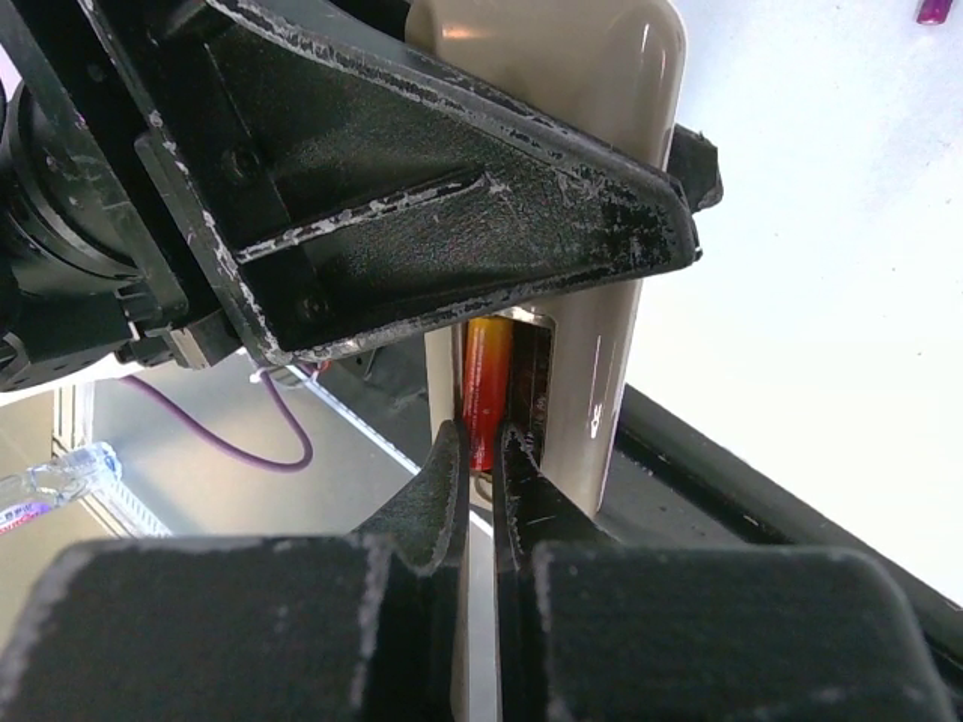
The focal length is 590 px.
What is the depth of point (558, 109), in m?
0.098
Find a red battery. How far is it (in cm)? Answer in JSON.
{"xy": [489, 334], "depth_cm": 13.1}
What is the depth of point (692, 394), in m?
0.347
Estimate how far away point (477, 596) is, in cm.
47.3
